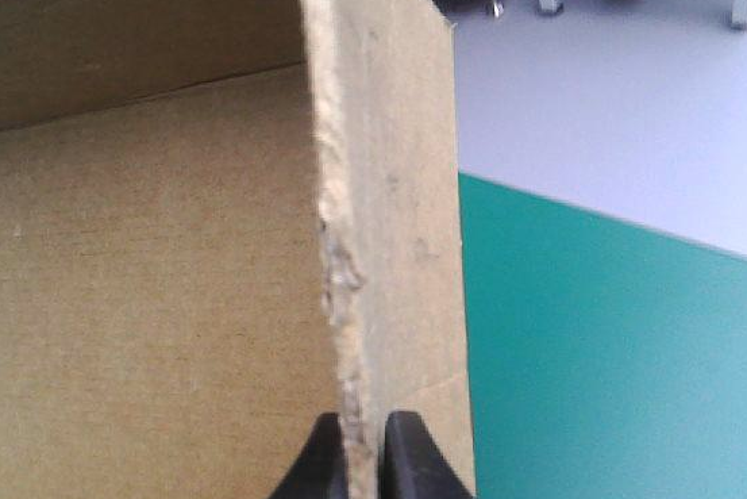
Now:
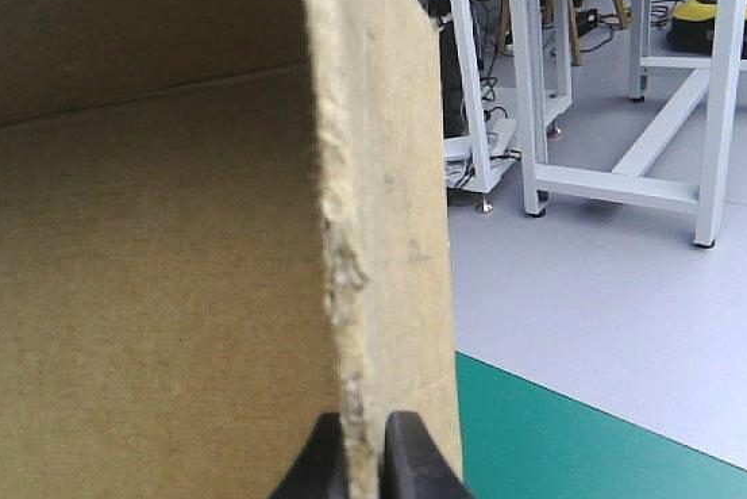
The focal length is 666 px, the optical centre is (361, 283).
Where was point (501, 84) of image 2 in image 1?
out of view
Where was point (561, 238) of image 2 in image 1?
[581, 36]
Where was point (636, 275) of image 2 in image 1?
[665, 68]
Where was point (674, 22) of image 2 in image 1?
out of view
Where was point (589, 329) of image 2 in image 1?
[611, 134]
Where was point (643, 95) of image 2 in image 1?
out of view
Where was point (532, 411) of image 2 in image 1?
[520, 219]
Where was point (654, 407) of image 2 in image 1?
[680, 211]
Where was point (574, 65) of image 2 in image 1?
out of view
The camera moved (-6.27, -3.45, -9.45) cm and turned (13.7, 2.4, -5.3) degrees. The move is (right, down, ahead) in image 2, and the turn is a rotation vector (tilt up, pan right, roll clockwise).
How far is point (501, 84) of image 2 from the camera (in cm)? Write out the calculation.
In image 1: out of view, so can't triangulate
Estimated depth: about 331.9 cm
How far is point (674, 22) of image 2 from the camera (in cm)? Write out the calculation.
In image 1: out of view, so can't triangulate
Estimated depth: about 369.4 cm
